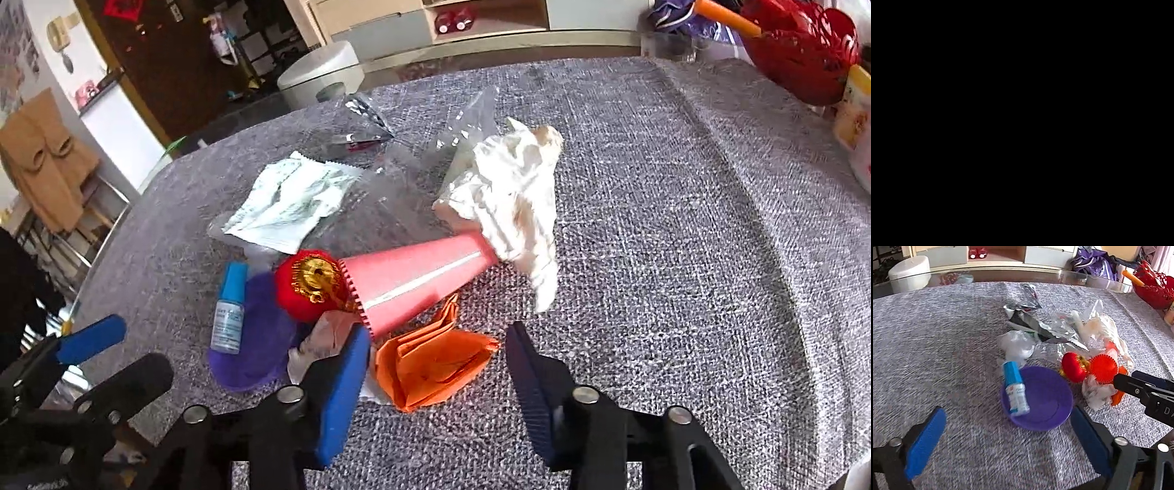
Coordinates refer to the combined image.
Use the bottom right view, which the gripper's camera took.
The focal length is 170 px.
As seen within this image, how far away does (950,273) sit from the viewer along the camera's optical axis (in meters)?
0.381

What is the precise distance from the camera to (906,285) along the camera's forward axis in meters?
0.331

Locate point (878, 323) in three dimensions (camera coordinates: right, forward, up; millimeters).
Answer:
(-279, 227, 84)

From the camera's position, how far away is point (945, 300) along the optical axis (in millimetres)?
284

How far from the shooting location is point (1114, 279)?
4.479 ft

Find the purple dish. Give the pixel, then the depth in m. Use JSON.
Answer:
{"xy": [1037, 399], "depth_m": 0.187}

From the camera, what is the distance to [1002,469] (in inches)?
5.44

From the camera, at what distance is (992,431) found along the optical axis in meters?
0.160

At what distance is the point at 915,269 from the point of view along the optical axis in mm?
792

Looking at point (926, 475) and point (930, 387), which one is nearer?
point (926, 475)

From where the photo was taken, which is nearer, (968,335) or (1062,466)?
(1062,466)

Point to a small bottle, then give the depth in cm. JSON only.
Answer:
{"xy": [1014, 390], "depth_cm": 16.5}

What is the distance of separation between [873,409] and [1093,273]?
5.549 ft

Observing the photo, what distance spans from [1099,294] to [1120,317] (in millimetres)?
105

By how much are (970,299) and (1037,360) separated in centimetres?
18.6

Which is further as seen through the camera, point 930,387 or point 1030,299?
point 1030,299

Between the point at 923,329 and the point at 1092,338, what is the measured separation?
0.267 meters

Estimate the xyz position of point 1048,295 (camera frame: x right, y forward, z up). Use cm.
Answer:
(5.6, 34.1, 15.6)

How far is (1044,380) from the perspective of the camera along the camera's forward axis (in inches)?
7.69
